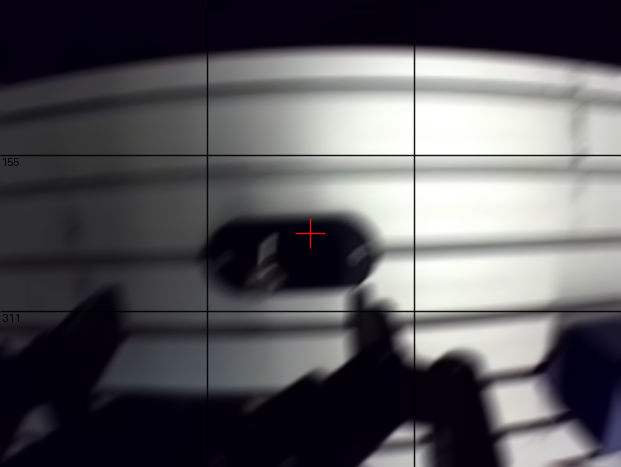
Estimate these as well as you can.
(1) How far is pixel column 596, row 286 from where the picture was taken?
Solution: 304 millimetres
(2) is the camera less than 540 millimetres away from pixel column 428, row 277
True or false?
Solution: true
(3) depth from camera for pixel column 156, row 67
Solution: 271 millimetres
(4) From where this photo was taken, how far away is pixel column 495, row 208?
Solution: 292 millimetres
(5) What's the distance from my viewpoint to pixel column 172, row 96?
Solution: 280 millimetres
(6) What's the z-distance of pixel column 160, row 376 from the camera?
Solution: 307 millimetres
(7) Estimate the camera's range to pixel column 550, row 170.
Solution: 293 millimetres
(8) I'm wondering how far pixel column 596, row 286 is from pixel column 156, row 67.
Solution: 339 millimetres
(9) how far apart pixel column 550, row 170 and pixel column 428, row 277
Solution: 114 millimetres
